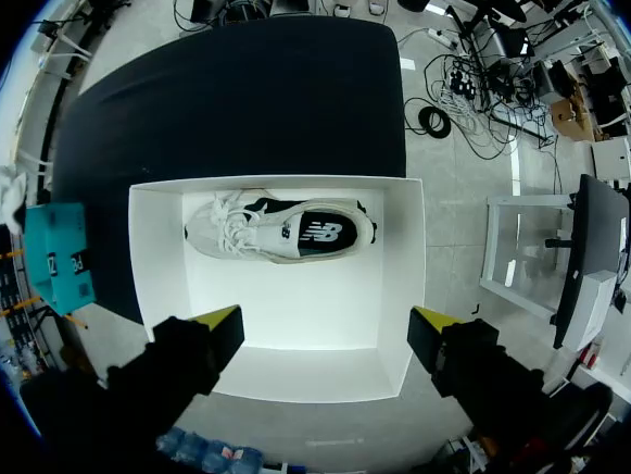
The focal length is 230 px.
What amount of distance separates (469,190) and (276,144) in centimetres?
121.8

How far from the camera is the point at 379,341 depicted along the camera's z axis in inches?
15.02

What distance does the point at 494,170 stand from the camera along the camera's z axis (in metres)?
1.07

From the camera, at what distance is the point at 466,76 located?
97.5 cm

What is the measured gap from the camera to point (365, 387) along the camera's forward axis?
11.57 inches

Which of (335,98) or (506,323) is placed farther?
(506,323)

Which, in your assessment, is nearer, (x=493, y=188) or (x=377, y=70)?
(x=377, y=70)

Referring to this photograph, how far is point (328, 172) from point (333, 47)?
0.868 feet

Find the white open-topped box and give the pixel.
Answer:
(276,186)

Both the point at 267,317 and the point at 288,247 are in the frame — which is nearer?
the point at 288,247

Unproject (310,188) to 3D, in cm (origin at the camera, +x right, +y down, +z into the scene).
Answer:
(-0.9, -7.6, 35.7)

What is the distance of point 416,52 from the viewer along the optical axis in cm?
99.6

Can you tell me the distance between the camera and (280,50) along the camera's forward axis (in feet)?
1.10

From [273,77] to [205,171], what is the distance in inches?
8.37

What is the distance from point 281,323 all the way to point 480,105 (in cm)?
163.8

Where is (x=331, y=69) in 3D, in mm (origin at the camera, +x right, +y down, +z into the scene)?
(28, -308, 339)

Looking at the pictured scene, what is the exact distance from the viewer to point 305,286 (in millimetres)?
384

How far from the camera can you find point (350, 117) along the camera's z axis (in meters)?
0.35
